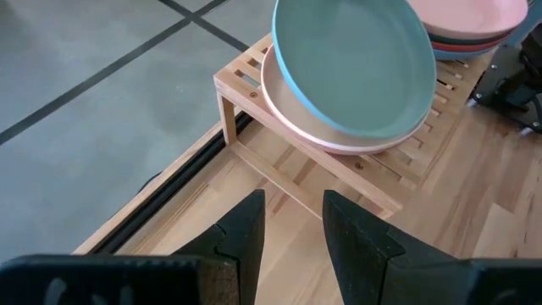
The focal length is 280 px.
How far back from the lens is the spot at <288, 232>? Give it in mm.
407 mm

The spot at <37, 153> to the spot at <450, 252>, how far? Give it in mm.
1739 mm

Depth estimate for the spot at <37, 153>, please. Give it in mm.
1360 mm

Estimate how far from the lens the spot at <360, 200> is. Give it in mm.
438 mm

Can you tell me which is farther away, the spot at <450, 252> or the spot at <20, 166>?
the spot at <20, 166>

Tell me the distance between the camera and the spot at <36, 156>. Give it in mm.
1352 mm

